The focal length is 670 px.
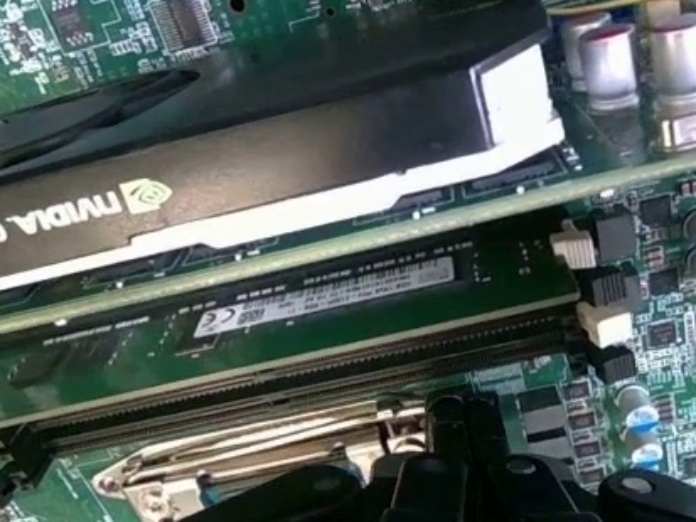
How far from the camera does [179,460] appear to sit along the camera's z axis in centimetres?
18.2

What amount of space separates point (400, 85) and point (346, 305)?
0.247 feet

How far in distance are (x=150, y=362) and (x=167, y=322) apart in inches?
0.54

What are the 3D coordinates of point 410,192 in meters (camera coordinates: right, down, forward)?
(0.006, -0.007, 0.064)

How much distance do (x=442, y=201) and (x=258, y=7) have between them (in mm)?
77

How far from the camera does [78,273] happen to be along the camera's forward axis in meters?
0.076

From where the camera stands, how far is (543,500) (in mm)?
94

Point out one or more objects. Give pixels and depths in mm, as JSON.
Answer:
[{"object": "graphics card", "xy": [211, 164], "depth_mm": 64}, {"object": "memory stick", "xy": [326, 298], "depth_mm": 135}]

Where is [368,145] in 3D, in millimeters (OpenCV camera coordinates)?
(2, -11, 62)

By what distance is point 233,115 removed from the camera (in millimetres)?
63

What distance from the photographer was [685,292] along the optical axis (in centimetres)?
14.9

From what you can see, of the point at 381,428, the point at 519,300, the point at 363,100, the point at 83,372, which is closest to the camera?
the point at 363,100

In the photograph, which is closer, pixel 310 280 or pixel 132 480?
pixel 310 280

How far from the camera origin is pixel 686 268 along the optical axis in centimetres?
14.6

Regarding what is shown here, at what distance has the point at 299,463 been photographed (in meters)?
0.176

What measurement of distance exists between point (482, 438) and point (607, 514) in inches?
1.30

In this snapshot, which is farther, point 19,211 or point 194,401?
point 194,401

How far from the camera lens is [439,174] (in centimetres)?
6.3
